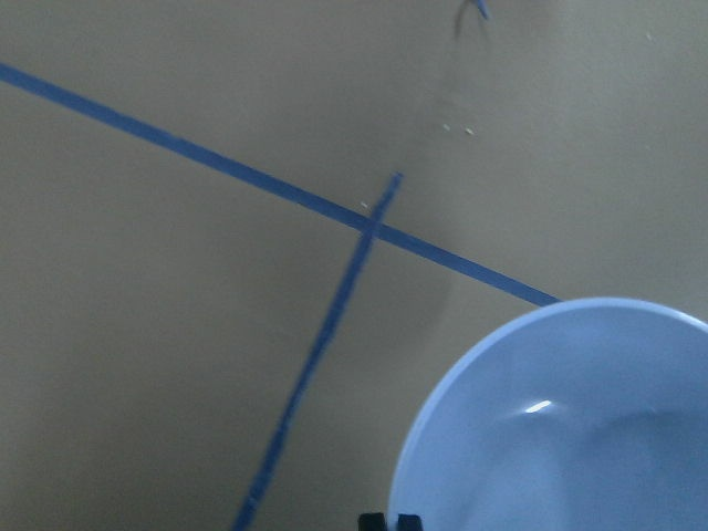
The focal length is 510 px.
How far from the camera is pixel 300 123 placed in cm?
32.0

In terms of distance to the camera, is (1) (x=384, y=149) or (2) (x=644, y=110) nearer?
(1) (x=384, y=149)

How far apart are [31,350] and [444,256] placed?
0.816ft

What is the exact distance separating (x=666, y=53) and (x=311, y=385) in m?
0.346

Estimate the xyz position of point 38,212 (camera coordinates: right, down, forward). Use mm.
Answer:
(-179, -32, 291)

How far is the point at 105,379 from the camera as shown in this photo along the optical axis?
0.294 m

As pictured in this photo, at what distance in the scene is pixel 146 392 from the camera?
0.977ft

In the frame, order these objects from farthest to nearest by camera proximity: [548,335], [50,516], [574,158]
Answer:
[574,158]
[50,516]
[548,335]

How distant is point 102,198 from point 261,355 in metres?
0.130

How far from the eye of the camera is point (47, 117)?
0.962 feet

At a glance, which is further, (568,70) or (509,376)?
(568,70)

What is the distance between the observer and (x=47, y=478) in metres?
0.286

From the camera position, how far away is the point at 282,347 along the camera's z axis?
0.313 m

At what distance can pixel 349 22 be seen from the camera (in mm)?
329

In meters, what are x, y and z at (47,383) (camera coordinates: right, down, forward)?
(-0.173, 0.065, 0.288)

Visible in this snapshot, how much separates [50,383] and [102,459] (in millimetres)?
52

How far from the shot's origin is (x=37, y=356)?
28.8 centimetres

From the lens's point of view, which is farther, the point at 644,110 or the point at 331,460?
the point at 644,110

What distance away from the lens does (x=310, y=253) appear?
319 millimetres

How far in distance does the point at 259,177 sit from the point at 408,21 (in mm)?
143

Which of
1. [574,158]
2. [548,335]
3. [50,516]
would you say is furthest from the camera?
[574,158]

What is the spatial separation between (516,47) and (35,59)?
30.0cm

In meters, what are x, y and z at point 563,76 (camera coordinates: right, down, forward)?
(0.145, -0.133, 0.355)
